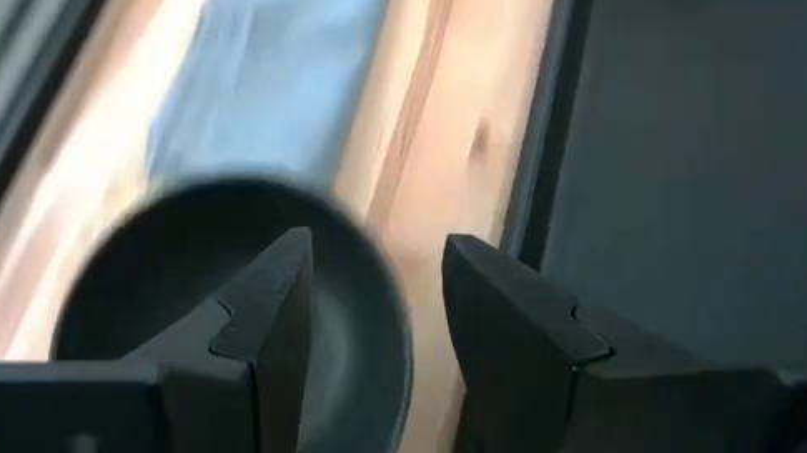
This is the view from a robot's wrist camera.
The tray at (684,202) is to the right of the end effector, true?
yes

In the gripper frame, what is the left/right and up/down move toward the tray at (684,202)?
The gripper should go 18.2 centimeters to the right and 6.6 centimeters down.

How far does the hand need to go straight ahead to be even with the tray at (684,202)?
That'd be 16.8 centimeters.

